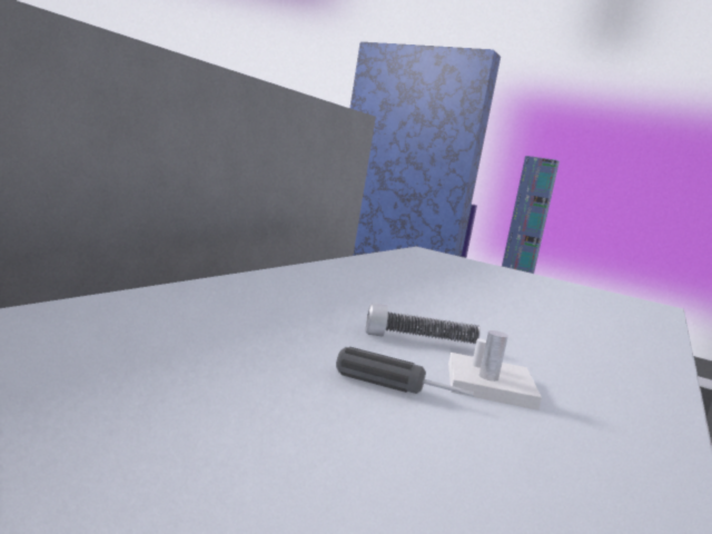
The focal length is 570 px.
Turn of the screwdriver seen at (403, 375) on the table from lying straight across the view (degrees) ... 17
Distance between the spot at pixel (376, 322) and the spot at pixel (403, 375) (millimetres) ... 124
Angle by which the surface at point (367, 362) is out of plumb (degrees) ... 38
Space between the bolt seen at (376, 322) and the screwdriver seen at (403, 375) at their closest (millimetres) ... 90
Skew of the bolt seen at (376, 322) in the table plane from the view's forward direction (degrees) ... 87
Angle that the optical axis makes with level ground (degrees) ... 11
